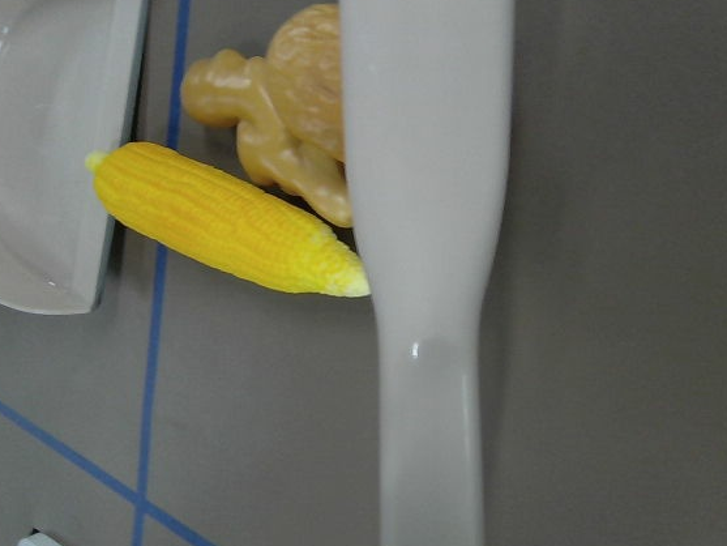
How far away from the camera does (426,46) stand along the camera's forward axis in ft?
0.42

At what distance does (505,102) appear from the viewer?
5.26 inches

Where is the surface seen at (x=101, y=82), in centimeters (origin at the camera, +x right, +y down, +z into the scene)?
(-17.6, -12.8, 40.8)

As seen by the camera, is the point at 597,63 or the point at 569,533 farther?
the point at 569,533

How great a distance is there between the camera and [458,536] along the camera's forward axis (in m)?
0.13

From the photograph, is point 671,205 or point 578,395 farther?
point 578,395

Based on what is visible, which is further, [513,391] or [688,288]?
[513,391]

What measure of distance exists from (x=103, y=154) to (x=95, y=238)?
0.08 meters

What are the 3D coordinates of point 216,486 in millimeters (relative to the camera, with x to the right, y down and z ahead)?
(-92, 133, 381)

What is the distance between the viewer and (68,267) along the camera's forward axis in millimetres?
435

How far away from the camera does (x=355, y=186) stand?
0.452 ft

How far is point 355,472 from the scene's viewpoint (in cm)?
31.7

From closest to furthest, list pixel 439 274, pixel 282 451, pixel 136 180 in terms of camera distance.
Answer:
1. pixel 439 274
2. pixel 136 180
3. pixel 282 451

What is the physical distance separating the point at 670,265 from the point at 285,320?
0.20 meters

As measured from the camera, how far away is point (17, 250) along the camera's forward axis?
44.8 cm

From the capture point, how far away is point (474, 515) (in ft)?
0.43

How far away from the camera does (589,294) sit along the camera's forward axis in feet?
0.79

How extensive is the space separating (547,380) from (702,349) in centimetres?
6.1

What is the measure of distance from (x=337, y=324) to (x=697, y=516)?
0.18 metres

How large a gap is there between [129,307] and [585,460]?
0.31 meters

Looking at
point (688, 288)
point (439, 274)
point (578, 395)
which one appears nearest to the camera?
point (439, 274)

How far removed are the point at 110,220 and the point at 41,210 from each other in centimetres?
7.6

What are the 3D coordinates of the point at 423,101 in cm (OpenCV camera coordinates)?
(1.3, -3.7, 12.8)
